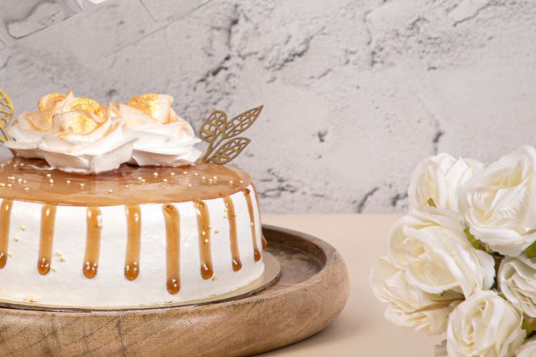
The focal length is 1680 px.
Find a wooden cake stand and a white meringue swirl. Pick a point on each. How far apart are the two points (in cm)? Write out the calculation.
Wooden cake stand: pixel (101, 330), depth ≈ 99.5 cm
White meringue swirl: pixel (72, 135), depth ≈ 110.5 cm
Difference in the image plane ≈ 11.1 cm
Depth difference = 110.5 - 99.5 = 11.0 cm
Total distance = sqrt(difference in the image plane^2 + depth difference^2) = sqrt(11.1^2 + 11.0^2) = 15.6 cm
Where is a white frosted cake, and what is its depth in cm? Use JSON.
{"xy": [95, 211], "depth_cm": 103.5}
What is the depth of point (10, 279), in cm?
104.7
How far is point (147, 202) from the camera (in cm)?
104.4
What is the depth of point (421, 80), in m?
1.48
